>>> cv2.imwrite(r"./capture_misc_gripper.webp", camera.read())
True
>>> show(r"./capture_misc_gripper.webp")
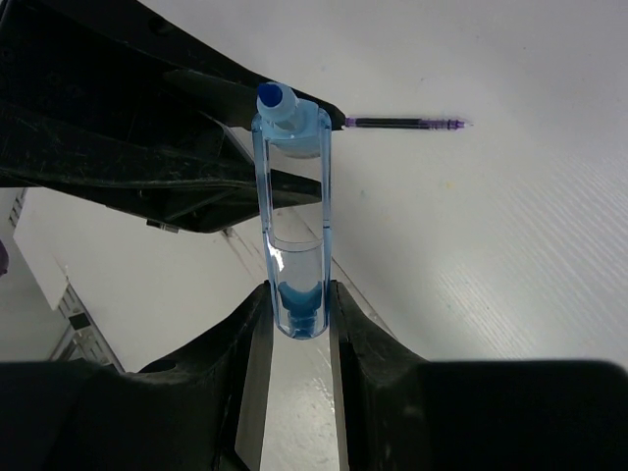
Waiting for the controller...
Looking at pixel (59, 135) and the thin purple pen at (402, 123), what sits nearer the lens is pixel (59, 135).
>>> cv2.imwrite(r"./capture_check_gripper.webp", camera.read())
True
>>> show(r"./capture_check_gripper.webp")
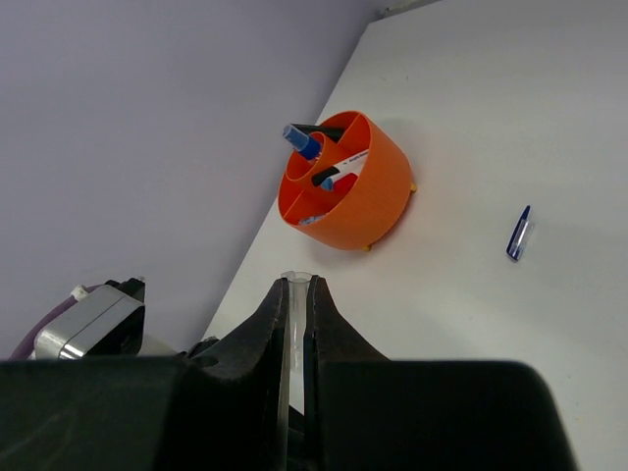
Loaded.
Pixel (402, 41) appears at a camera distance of 60.1 cm.
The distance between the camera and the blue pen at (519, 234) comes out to 33.1 cm.
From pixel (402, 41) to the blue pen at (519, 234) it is 40.8 cm.
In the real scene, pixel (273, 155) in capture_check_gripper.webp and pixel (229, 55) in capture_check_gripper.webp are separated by 17.6 cm, point to point.
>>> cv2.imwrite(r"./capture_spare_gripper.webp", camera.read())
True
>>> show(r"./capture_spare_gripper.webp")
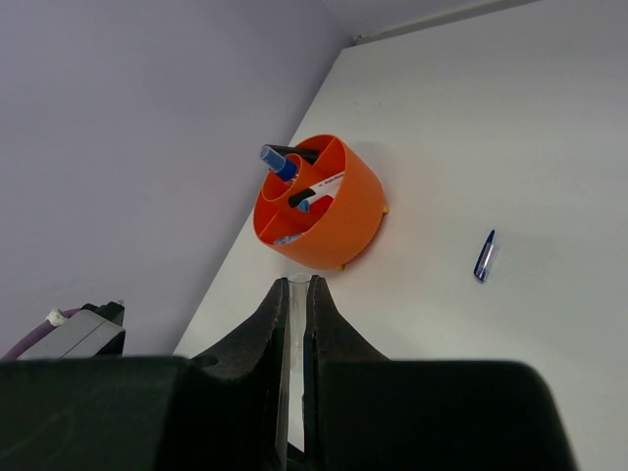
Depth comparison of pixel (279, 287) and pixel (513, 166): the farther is pixel (513, 166).
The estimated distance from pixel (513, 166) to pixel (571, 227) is 8.9 cm.
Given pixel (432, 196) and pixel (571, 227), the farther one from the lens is pixel (432, 196).
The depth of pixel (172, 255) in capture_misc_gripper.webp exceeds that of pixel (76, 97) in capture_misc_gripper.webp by 42.8 cm.
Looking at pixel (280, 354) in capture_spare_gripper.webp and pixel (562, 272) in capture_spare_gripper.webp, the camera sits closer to pixel (280, 354) in capture_spare_gripper.webp.
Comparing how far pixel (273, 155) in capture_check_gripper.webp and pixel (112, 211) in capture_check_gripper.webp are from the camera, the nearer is pixel (112, 211) in capture_check_gripper.webp.
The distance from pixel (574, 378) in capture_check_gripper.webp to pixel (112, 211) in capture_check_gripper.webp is 59.7 cm.
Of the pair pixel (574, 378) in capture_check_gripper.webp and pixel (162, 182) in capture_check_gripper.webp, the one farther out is pixel (162, 182) in capture_check_gripper.webp.
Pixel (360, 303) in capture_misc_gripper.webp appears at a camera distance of 41.8 cm.
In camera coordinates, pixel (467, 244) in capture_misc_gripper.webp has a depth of 35.0 cm.
